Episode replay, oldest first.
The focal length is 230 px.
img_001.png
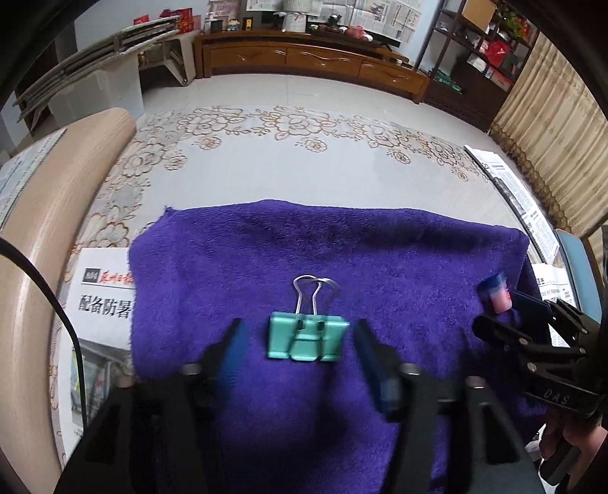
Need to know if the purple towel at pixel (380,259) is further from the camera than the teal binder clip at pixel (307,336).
Yes.
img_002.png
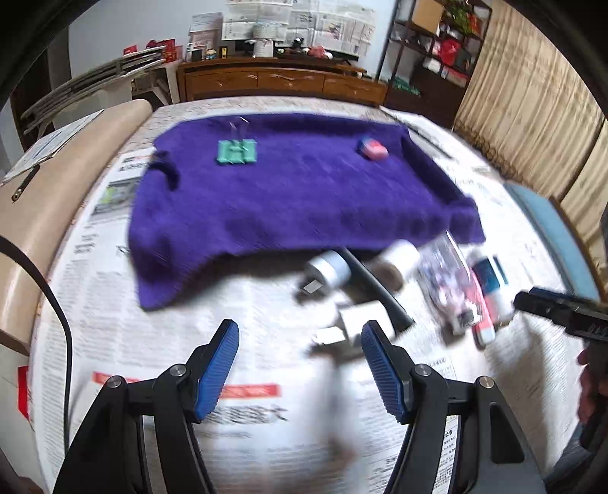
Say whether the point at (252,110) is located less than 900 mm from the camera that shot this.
Yes.
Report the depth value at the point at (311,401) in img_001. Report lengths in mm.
116 mm.
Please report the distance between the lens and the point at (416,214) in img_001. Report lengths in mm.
150 mm.
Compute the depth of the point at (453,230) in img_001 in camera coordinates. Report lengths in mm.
155 mm.
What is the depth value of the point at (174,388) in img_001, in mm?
65 mm.
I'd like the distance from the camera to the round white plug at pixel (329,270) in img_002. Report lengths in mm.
148 mm.
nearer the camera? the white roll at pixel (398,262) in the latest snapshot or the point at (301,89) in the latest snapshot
The white roll at pixel (398,262) in the latest snapshot.
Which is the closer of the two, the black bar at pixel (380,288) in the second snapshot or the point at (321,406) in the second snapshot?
The point at (321,406) in the second snapshot.
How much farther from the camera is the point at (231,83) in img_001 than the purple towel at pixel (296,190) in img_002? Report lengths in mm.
938 mm.
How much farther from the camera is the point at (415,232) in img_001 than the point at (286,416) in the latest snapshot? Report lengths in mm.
38 mm.
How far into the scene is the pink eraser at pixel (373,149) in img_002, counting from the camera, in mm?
265 mm.
